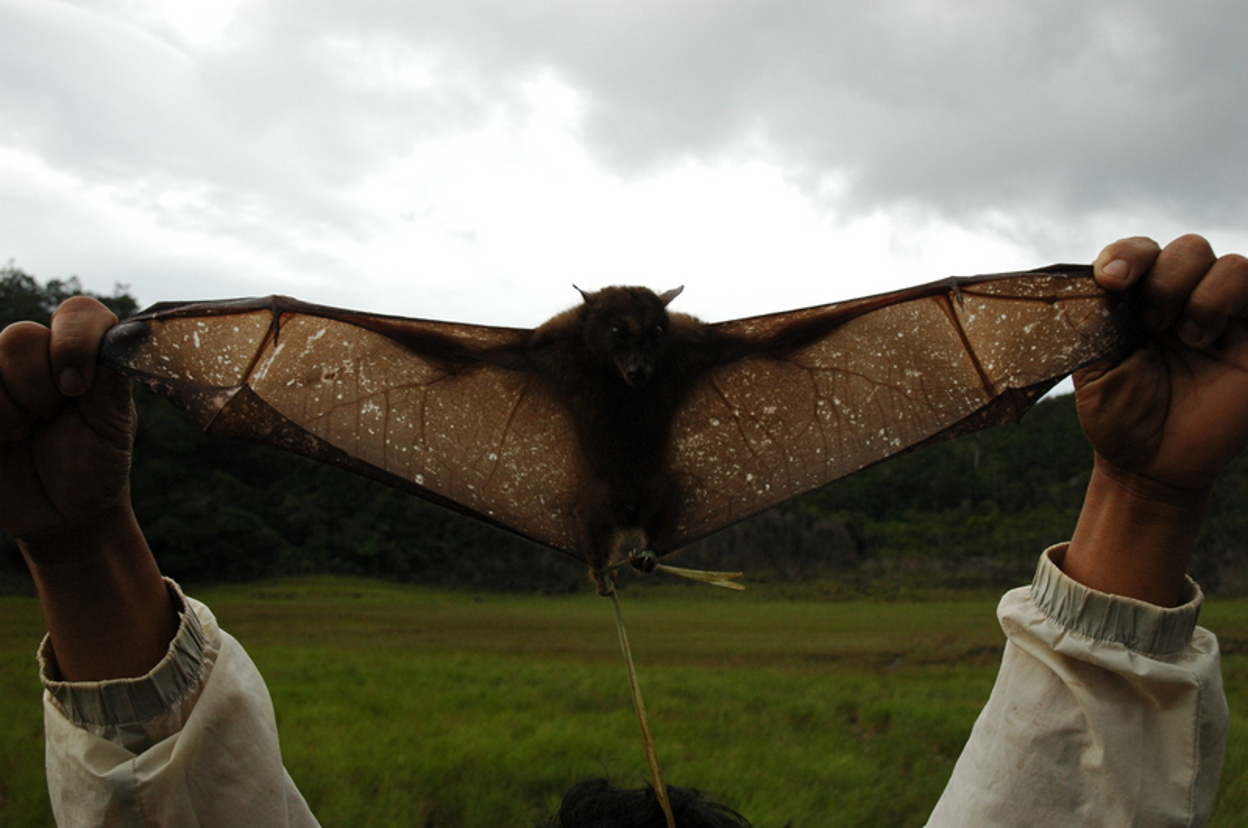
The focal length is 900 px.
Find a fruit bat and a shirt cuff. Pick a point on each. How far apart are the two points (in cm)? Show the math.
Fruit bat: pixel (624, 398), depth: about 45.1 cm
Shirt cuff: pixel (1114, 612), depth: about 40.0 cm
Gap in the image plane: about 23.9 cm
Depth gap = 45.1 - 40.0 = 5.1 cm
Total distance = sqrt(gap in the image plane^2 + depth gap^2) = sqrt(23.9^2 + 5.1^2) = 24.4 cm
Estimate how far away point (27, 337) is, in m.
0.363
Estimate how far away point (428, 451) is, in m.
0.434
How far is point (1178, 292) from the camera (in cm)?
37.3
